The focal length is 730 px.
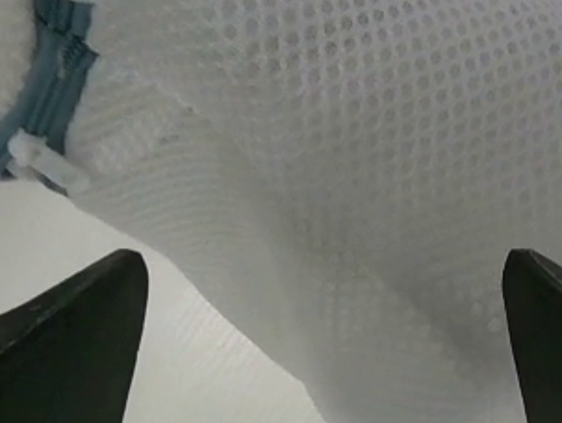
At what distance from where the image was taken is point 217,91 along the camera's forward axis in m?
0.14

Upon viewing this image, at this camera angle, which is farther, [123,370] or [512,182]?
[512,182]

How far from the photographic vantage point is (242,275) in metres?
0.17

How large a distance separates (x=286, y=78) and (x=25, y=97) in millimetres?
54

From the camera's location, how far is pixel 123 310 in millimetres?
137

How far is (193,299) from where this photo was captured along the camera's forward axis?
35.8 cm

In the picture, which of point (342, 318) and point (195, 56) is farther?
point (342, 318)

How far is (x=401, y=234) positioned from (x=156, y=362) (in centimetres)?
22.5

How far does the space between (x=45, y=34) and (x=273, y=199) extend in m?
0.06

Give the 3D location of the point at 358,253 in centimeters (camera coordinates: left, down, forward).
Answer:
(-1.8, 0.9, 16.2)

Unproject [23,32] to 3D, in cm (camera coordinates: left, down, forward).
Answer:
(5.1, -3.5, 14.5)

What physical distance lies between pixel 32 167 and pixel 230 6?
0.06 metres

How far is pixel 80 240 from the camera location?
1.299 ft

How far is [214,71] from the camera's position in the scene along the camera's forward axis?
137 mm

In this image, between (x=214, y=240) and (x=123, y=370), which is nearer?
(x=123, y=370)

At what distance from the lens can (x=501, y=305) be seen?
6.72 inches

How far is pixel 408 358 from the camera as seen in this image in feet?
0.57

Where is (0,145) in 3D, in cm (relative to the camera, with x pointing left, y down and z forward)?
(5.8, -1.4, 15.6)

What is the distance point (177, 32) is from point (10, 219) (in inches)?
12.53

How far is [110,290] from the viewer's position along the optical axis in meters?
0.13

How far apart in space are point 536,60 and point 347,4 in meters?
0.05
